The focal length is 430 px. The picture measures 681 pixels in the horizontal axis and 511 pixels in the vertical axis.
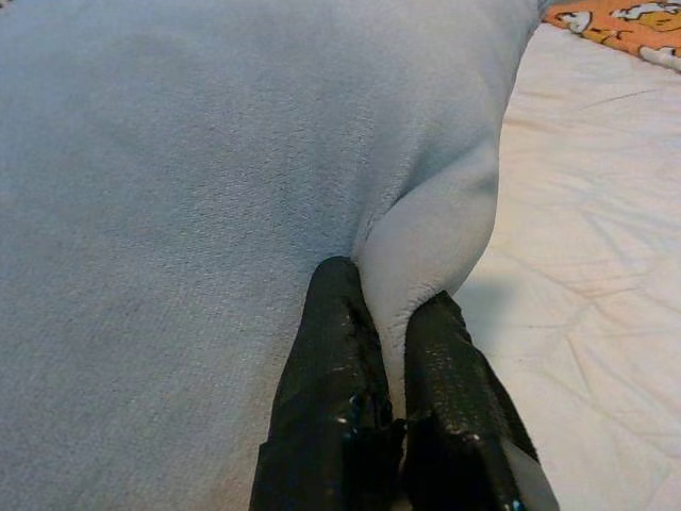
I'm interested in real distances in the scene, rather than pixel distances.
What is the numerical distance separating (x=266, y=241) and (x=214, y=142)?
27 millimetres

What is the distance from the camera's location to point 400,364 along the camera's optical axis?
70mm

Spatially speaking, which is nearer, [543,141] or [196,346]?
[196,346]

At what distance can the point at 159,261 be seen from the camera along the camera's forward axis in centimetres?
9.5

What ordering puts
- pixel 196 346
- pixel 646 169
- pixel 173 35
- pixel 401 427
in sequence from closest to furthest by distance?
1. pixel 401 427
2. pixel 196 346
3. pixel 173 35
4. pixel 646 169

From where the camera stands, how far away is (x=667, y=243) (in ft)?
1.320

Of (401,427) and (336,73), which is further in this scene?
(336,73)

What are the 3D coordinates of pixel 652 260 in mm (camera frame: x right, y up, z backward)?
(283, -6, -389)

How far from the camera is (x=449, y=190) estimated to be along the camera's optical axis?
0.347ft

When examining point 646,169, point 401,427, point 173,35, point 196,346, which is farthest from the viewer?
point 646,169

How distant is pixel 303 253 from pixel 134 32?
0.246ft

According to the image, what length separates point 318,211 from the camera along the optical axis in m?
0.104

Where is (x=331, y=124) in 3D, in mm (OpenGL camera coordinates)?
(-2, 32, -107)

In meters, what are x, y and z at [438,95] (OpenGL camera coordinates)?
(0.026, 0.042, -0.113)

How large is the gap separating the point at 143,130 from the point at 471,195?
81 millimetres

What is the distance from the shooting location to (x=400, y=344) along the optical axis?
0.234 feet

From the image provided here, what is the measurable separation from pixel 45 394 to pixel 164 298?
2.6 cm

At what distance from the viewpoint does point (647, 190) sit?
1.552ft

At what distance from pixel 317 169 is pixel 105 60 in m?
0.063

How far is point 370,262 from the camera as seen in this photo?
0.309 feet

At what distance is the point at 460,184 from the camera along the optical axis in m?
0.107
